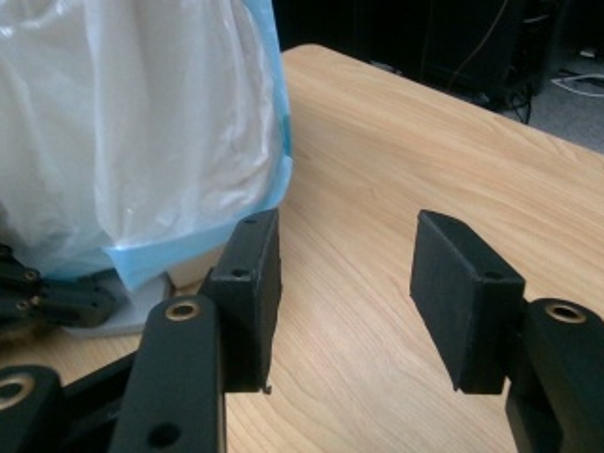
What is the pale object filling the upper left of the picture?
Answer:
It looks like a translucent white plastic bag or sheet with a light blue edge.
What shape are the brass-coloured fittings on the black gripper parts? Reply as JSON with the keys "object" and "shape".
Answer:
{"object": "brass-coloured fittings", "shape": "round ring"}
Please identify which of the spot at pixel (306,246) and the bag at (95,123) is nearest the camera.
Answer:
The bag at (95,123) is nearer.
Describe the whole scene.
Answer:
Two black gripper jaws are held open over a table with a light wood-grain top. A whitish plastic bag or sheet with blue edging is on the left, with part of another black mechanism below it. Beyond the table, the background is dark, with some cables over a grey floor at the right.
